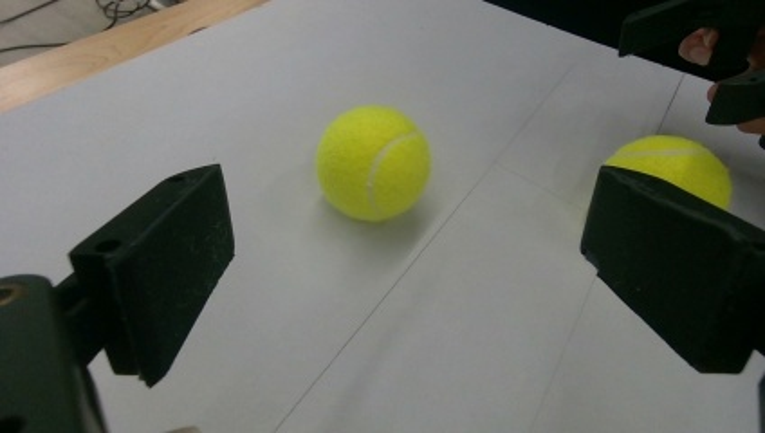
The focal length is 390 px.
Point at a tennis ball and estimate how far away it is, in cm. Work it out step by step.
Location: (372, 154)
Opposite edges: (372, 105), (372, 221)
Apparent size = 221 − 105 = 116 px
Actual size ≈ 6.3 cm
Depth = focal length × actual size / apparent size = 390 × 6.3 / 116 = 21.2 cm
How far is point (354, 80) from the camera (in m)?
0.341
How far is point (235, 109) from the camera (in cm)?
30.2
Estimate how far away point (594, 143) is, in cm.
31.5
